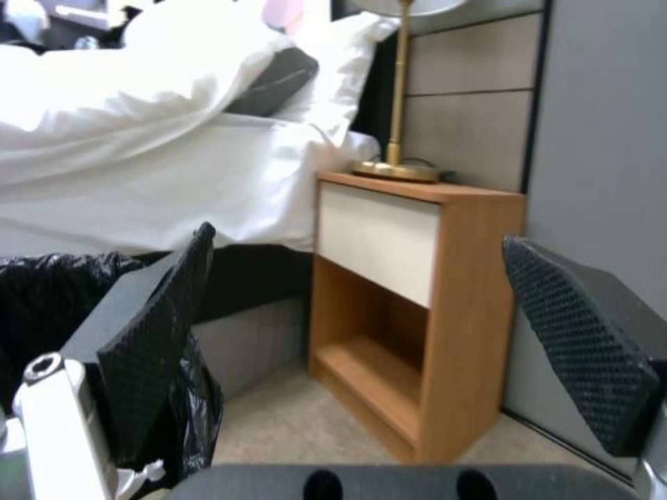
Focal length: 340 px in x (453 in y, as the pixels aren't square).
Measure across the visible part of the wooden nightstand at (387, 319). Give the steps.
Real size ≈ 47.0 cm
Edges: (312, 311), (509, 332)
Size in the image = √((509 − 312)² + (332 − 311)²) = 198 px
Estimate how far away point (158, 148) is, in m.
0.565
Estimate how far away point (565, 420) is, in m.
0.714
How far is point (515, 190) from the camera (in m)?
0.771
